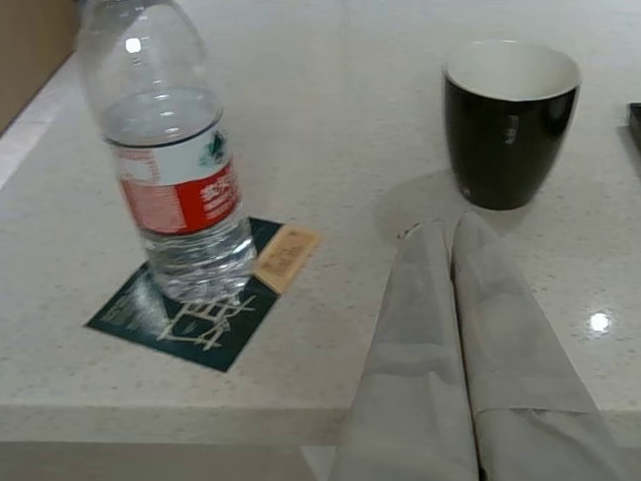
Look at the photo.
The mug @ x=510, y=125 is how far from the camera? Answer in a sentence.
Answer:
From the viewpoint of this photo, the mug @ x=510, y=125 is 40.4 centimeters away.
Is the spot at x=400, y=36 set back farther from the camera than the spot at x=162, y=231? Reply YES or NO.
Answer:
YES
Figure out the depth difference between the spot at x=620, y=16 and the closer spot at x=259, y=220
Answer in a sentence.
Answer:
Along the optical axis, the spot at x=620, y=16 is offset behind the spot at x=259, y=220 by 24.8 centimeters.
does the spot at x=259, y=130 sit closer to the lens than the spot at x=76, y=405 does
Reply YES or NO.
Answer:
NO
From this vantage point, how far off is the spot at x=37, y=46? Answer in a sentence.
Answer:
Measured from the camera, the spot at x=37, y=46 is 234.1 centimeters away.
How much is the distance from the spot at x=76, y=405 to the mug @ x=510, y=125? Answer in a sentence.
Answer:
The 3D distance between the spot at x=76, y=405 and the mug @ x=510, y=125 comes to 30.1 centimeters.
